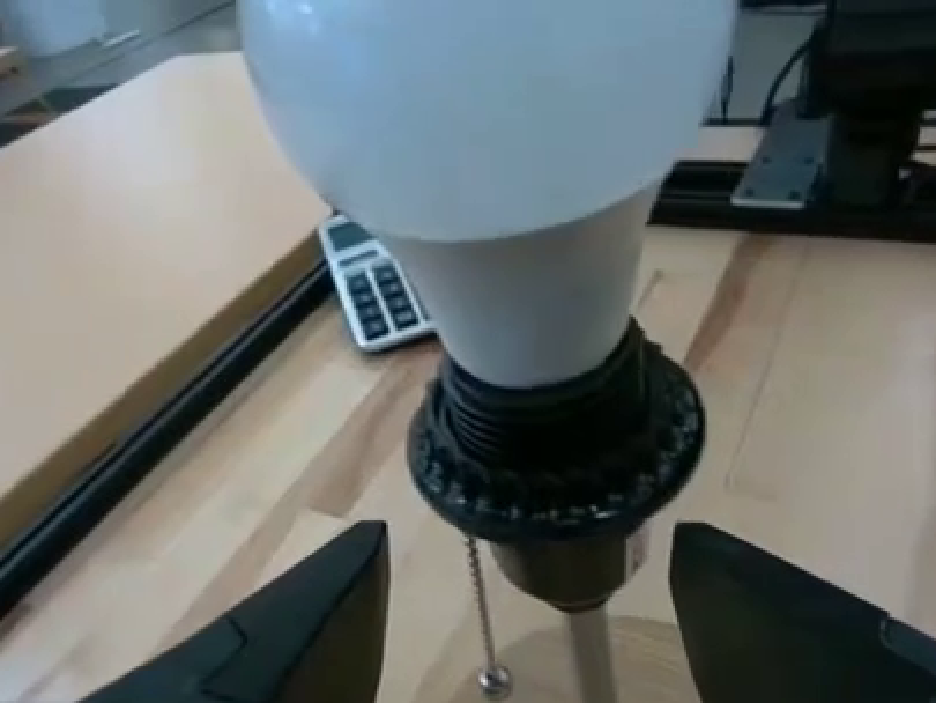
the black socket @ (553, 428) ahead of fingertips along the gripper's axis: 0.01 meters
